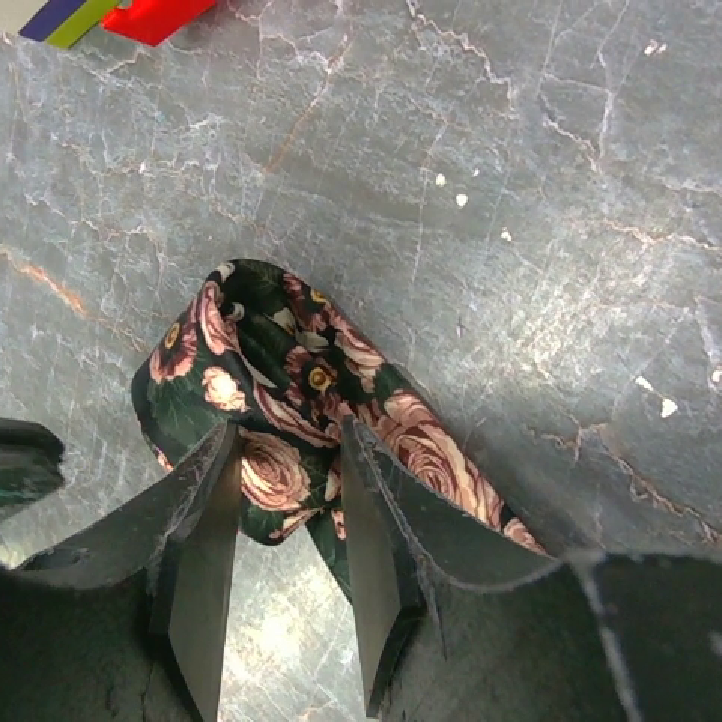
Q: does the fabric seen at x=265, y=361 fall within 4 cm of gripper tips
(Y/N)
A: Y
